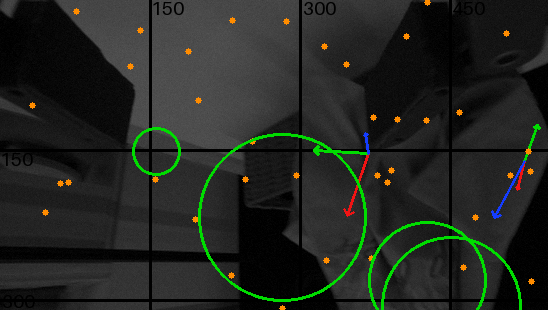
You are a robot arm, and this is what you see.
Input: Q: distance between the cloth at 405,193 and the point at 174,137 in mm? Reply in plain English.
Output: Estimated: 370 millimetres.
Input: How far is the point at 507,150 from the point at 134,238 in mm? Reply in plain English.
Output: Approximately 1491 millimetres.
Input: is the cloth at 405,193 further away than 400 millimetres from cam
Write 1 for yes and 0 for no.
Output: 0
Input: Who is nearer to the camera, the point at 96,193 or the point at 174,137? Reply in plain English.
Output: The nearer one is the point at 174,137.
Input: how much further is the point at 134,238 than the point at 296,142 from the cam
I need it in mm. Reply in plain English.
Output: 938 millimetres, approximately.
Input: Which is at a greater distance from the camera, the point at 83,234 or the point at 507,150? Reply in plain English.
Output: The point at 83,234, I'd say.
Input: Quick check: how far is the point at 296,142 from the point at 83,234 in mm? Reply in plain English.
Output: Close to 1258 millimetres.
